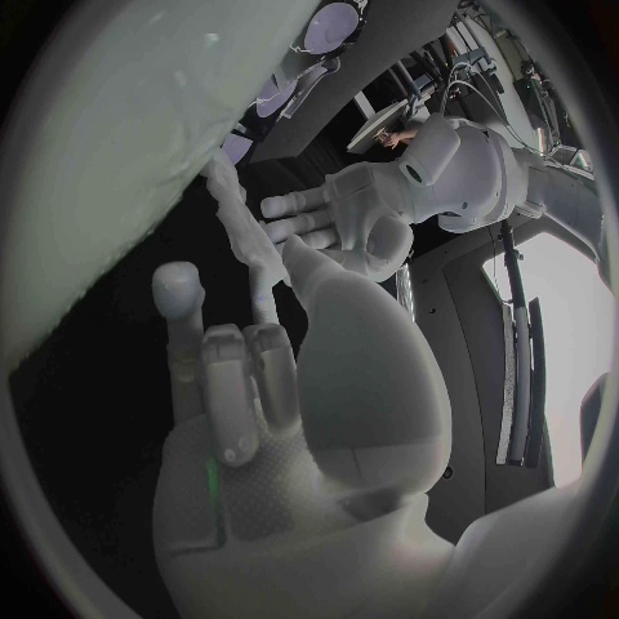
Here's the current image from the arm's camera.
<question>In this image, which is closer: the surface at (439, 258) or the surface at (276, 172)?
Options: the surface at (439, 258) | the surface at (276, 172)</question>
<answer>the surface at (276, 172)</answer>
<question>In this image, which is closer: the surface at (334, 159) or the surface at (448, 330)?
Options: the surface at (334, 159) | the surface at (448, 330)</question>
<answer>the surface at (448, 330)</answer>
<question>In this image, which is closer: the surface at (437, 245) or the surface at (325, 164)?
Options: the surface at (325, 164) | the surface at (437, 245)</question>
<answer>the surface at (325, 164)</answer>
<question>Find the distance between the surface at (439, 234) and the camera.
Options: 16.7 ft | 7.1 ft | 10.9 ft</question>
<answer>7.1 ft</answer>
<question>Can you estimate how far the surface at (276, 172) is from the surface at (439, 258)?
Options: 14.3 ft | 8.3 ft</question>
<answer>8.3 ft</answer>
